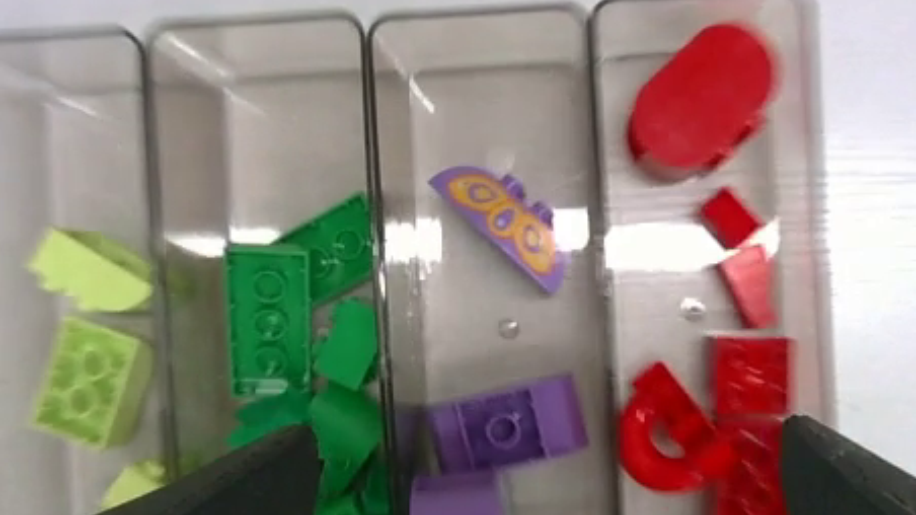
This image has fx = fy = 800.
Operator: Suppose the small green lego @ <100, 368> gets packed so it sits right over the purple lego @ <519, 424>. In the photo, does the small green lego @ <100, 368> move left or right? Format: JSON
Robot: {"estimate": "right"}
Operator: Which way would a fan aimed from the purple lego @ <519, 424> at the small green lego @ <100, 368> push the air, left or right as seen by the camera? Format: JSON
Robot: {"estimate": "left"}
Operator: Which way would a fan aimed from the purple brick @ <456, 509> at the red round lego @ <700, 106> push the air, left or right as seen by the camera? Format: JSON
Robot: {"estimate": "right"}
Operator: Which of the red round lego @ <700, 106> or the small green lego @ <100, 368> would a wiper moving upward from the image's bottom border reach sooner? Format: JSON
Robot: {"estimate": "the small green lego"}
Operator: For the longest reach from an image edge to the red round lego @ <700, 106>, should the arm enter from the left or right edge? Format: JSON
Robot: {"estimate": "left"}
